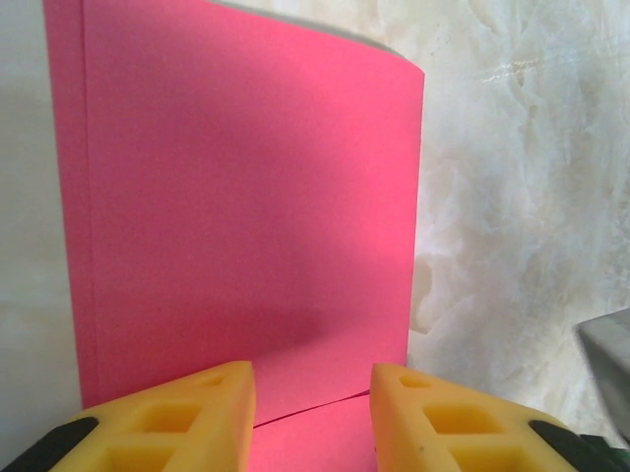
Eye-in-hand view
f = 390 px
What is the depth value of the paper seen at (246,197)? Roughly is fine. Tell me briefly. The depth of the paper seen at (246,197) is 0.09 meters.
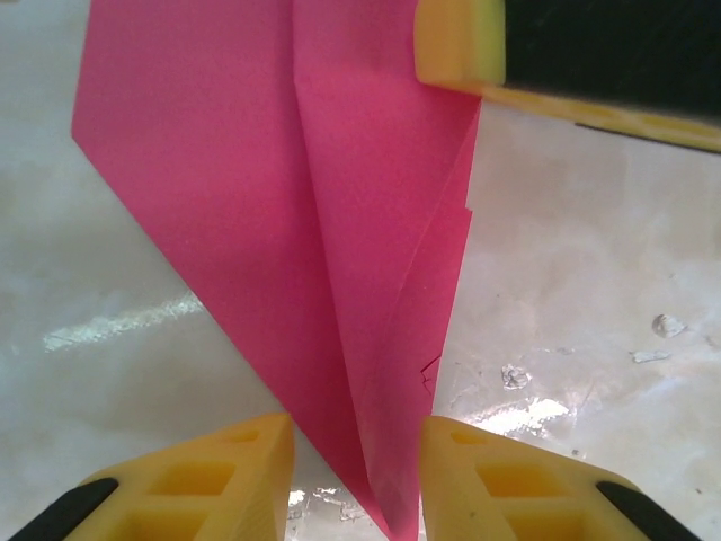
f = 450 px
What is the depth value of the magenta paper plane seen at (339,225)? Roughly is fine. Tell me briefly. The depth of the magenta paper plane seen at (339,225) is 0.10 meters.
